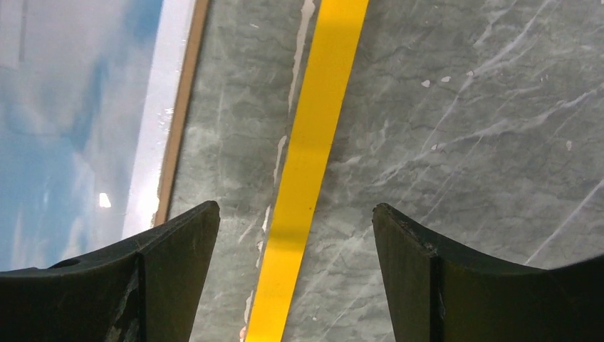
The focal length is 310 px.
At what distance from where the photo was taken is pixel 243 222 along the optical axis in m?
0.181

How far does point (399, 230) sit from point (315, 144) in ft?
0.208

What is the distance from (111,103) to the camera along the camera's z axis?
0.518 ft

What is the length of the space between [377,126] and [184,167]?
0.358 ft

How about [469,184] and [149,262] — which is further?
[469,184]

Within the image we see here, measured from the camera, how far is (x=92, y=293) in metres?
0.062

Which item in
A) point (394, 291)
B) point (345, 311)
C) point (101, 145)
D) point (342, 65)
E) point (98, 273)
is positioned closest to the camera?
point (98, 273)

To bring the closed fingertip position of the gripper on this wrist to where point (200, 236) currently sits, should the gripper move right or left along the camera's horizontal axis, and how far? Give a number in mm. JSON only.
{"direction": "left", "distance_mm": 37}

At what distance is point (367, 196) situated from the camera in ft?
0.588

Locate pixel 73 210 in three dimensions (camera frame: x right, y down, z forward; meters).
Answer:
(-0.131, 0.023, 0.171)

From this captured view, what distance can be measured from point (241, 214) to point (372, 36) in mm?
120

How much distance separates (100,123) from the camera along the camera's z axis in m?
0.160

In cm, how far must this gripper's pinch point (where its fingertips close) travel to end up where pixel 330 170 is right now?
3.6

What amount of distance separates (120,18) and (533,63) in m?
0.213

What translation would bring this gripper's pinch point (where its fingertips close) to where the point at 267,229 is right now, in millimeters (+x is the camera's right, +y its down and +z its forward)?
(-18, 17, 32)

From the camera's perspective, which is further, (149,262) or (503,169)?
(503,169)

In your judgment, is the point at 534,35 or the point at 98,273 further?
the point at 534,35

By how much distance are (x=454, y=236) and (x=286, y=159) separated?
0.379ft

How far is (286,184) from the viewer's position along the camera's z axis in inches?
6.19

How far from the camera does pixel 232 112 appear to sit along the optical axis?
0.165 m

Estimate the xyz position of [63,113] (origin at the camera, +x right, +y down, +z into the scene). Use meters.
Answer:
(-0.126, -0.029, 0.158)

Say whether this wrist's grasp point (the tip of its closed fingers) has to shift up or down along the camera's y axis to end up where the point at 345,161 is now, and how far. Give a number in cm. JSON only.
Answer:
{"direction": "up", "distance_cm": 2.3}

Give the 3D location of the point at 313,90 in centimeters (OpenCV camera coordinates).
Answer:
(0.3, -3.7, 14.4)

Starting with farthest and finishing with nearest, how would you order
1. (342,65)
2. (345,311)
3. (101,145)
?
(345,311), (101,145), (342,65)

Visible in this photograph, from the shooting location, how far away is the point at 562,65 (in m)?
0.165

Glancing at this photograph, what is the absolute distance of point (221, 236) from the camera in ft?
0.599

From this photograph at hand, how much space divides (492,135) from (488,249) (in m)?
0.072
